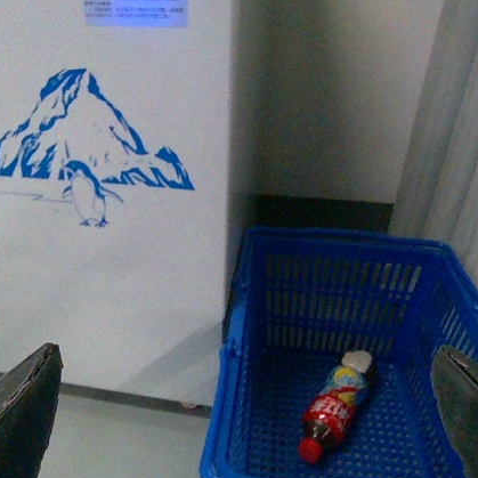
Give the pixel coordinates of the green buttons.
I don't see any green buttons in this image.
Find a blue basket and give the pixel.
227,438
